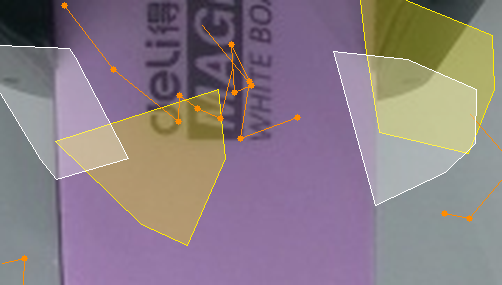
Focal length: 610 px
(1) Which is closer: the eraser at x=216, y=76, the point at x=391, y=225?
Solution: The eraser at x=216, y=76
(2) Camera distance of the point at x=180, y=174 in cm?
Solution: Around 8.2 cm
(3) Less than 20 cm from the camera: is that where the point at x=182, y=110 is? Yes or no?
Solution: Yes
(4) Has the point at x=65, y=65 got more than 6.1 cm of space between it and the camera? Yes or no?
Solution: Yes
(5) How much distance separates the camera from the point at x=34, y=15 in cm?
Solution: Around 7.6 cm
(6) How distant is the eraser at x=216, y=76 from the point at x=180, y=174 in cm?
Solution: Around 1.4 cm
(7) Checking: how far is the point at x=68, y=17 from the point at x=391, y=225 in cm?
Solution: Around 11.6 cm
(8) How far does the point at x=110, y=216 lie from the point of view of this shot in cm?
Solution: Around 8.4 cm
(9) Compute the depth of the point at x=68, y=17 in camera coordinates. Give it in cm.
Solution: Around 7.9 cm
